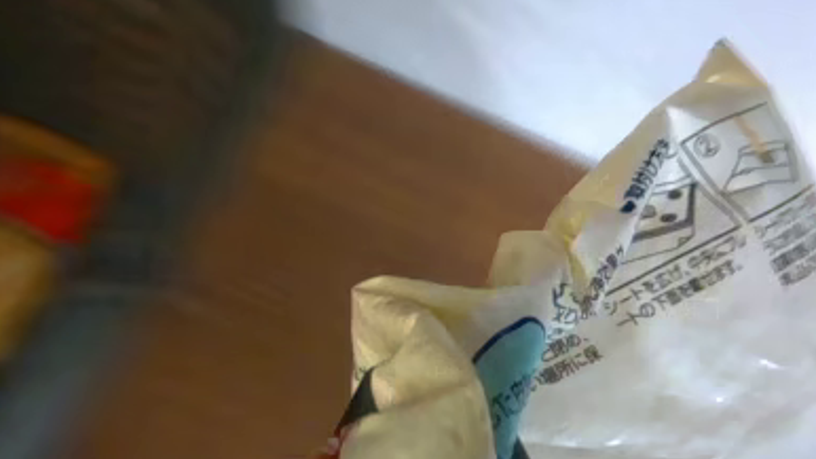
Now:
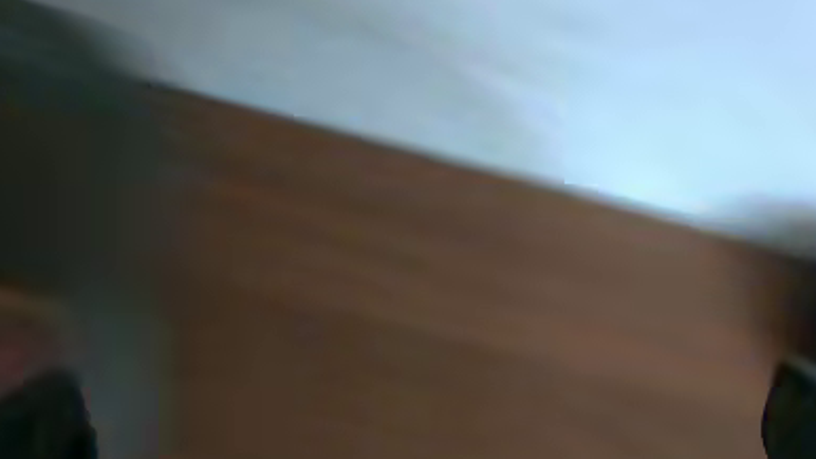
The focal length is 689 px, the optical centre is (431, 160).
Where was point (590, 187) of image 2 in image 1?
[525, 131]
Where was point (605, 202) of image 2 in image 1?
[535, 145]
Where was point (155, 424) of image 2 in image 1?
[148, 273]
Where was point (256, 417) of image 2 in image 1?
[236, 278]
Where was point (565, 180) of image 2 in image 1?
[505, 122]
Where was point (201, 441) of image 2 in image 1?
[188, 292]
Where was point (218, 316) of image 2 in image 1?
[206, 191]
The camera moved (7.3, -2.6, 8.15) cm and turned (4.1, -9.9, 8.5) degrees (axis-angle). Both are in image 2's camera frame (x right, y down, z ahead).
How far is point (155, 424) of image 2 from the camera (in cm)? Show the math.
Match in image 1: (148, 273)
Lens distortion: small
Without the rotation = (148, 273) rotated by (-4.1, 9.9, -8.5) degrees = (298, 348)
Disparity in x = 298 - 155 = 143 px
Pixels from centre = 298 - 431 = -133 px
Depth = (focal length * move right - pixels from centre * move ahead) / disparity = (689 * 7.3 - (-133) * 8.15) / 143 = (5029.7 - (-1083.95)) / 143 = 6113.65 / 143 = 42.8 cm
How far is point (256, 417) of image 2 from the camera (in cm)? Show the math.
Match in image 1: (236, 278)
Lens distortion: small
Without the rotation = (236, 278) rotated by (-4.1, 9.9, -8.5) degrees = (380, 344)
Disparity in x = 380 - 256 = 124 px
Pixels from centre = 380 - 431 = -51 px
Depth = (focal length * move right - pixels from centre * move ahead) / disparity = (689 * 7.3 - (-51) * 8.15) / 124 = (5029.7 - (-415.65)) / 124 = 5445.35 / 124 = 43.9 cm
